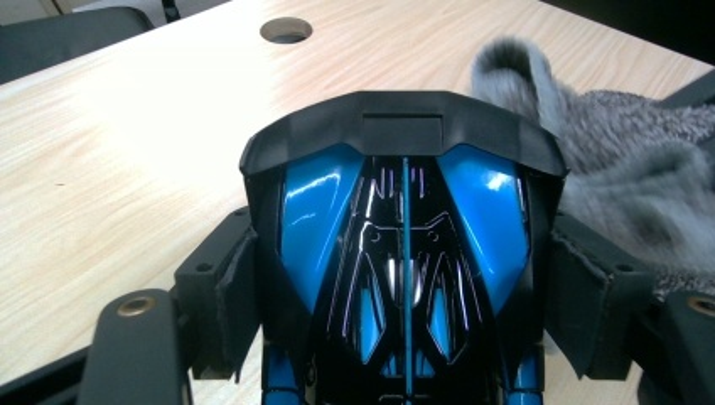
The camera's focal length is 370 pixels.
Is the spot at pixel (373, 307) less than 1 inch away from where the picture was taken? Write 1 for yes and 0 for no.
0

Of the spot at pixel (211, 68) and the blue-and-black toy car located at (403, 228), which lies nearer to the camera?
blue-and-black toy car located at (403, 228)

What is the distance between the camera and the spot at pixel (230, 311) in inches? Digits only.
2.6

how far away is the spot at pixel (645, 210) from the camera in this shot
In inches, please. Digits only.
4.1

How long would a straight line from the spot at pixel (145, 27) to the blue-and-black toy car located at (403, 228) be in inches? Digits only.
35.7

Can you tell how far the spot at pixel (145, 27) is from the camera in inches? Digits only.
30.0

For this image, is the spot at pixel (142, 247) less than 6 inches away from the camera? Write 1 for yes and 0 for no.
0

